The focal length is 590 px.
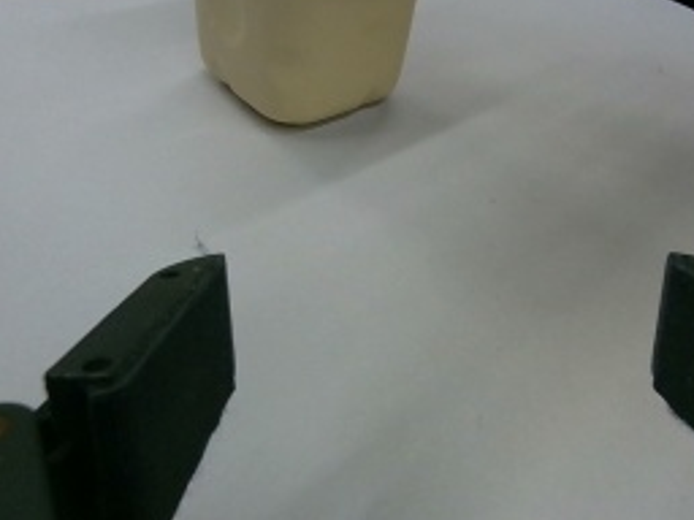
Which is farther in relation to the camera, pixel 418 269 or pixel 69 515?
pixel 418 269

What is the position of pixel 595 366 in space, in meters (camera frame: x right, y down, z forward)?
(0.089, 0.039, 0.205)

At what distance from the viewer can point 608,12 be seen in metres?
0.467

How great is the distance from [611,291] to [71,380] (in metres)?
0.217

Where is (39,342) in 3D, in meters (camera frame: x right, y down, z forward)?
(-0.093, 0.025, 0.188)

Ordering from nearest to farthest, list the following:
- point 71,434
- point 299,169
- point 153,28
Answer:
point 71,434 < point 299,169 < point 153,28

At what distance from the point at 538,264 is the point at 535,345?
0.044 meters

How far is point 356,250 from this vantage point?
0.764 ft

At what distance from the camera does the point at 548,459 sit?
178mm

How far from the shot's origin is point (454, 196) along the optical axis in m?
0.265

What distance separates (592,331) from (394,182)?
107 mm

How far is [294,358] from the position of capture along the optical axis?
0.194 metres

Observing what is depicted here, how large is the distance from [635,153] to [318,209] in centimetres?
18.9

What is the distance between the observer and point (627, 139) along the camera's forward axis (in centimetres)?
32.3

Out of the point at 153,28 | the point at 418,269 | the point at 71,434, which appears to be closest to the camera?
the point at 71,434

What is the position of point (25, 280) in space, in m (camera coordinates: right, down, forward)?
(-0.106, 0.007, 0.204)

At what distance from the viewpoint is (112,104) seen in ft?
0.924

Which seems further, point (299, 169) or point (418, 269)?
point (299, 169)

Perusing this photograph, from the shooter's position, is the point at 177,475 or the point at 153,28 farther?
the point at 153,28

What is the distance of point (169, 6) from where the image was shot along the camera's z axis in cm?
36.2

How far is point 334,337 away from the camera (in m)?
0.202

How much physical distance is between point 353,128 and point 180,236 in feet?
0.361

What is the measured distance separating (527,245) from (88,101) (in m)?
0.210
